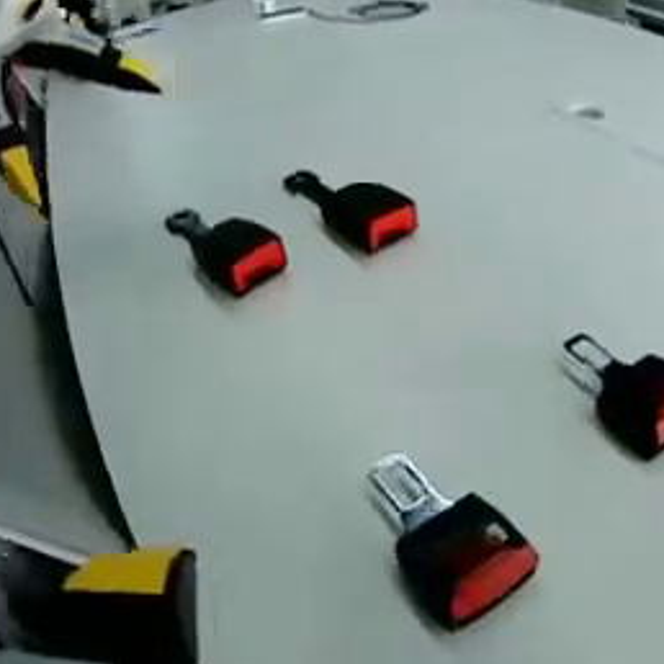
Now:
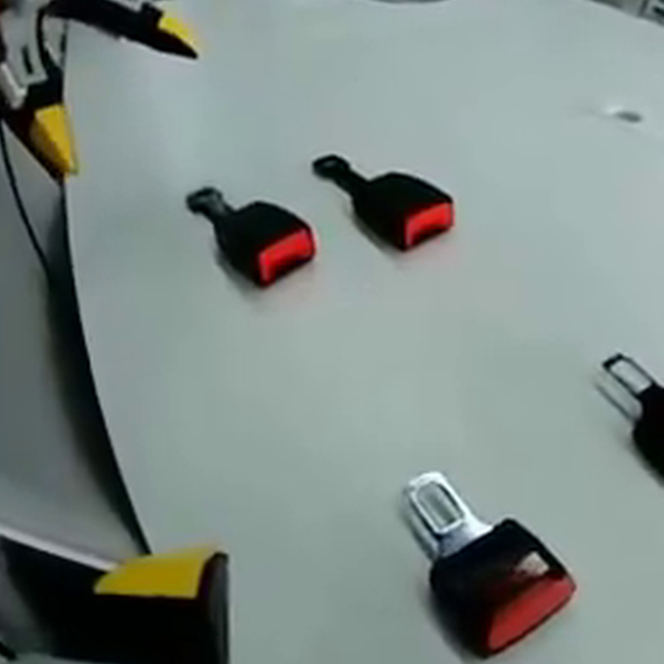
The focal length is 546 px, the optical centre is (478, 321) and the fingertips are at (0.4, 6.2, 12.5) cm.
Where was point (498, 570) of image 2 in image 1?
[459, 542]
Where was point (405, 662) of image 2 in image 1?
[375, 637]
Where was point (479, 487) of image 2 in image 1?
[443, 466]
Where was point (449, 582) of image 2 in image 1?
[413, 556]
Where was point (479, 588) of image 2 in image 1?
[443, 561]
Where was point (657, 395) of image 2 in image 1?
[618, 370]
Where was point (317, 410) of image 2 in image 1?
[290, 405]
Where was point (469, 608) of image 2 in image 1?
[435, 581]
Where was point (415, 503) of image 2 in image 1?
[381, 483]
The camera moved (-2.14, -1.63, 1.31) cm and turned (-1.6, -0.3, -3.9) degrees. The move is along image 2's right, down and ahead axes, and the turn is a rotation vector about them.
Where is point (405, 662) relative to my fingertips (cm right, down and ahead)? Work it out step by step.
Match in image 1: (375, 637)
Lens distortion: too large to triangulate
Depth by eye ≈ 19.6 cm
Right of the camera ≈ -3.1 cm
Down from the camera ≈ 14.4 cm
Offset = (right, down, depth) - fingertips = (-3.1, 14.4, 19.6) - (0.4, 6.2, 12.5) = (-3.5, 8.2, 7.1) cm
Between the fingers? no
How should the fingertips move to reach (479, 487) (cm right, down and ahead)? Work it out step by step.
Match in image 1: (443, 466)
Lens distortion: small
Corrected for the turn = (443, 466) rotated by (1.6, 0.3, 3.9) degrees = (437, 447)
Parallax in x = 437 - 479 = -42 px
Pixels from centre = 437 - 478 = -41 px
Depth = (focal length × move right - pixels from centre × move ahead) / parallax = (546 × (-2.14) - (-41) × 1.31) / (-42) = (-1168.44 - (-53.71)) / (-42) = -1114.73 / (-42) = 26.5 cm
Right of the camera ≈ 0.1 cm
Down from the camera ≈ 8.3 cm
Offset = (right, down, depth) - fingertips = (0.1, 8.3, 26.5) - (0.4, 6.2, 12.5) = (-0.3, 2.1, 14.0) cm
Between the fingers? no
